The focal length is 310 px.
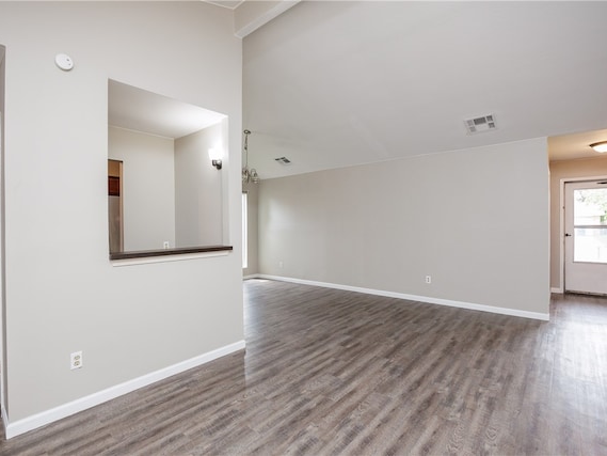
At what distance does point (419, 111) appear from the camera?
13.5ft

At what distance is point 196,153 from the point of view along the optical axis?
373 centimetres

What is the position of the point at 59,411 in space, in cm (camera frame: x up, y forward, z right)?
(-124, 206, -165)

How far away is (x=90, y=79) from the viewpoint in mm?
2192

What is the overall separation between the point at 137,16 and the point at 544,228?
5.16 m

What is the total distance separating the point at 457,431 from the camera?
6.42ft

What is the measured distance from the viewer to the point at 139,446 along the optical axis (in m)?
1.81

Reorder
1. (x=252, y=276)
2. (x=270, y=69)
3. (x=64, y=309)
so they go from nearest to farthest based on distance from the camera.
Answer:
(x=64, y=309), (x=270, y=69), (x=252, y=276)

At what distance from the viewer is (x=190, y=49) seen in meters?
2.81

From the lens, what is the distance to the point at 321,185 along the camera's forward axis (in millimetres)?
6551

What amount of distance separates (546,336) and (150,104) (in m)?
4.91

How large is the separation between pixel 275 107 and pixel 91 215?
304cm

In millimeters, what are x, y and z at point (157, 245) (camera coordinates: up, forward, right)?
(-223, 3995, -1902)

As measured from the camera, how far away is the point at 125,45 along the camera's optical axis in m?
2.38

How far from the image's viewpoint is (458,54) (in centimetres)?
313

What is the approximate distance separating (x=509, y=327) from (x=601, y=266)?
3.28m

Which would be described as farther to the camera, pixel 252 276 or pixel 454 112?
pixel 252 276

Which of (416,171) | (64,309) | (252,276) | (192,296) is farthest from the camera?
(252,276)

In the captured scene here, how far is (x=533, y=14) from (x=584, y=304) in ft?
15.3

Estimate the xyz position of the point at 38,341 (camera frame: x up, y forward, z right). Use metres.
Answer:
(-0.74, 1.99, -1.72)

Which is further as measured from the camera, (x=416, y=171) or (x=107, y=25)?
(x=416, y=171)

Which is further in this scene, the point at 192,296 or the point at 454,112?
the point at 454,112

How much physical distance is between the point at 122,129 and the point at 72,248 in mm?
2080
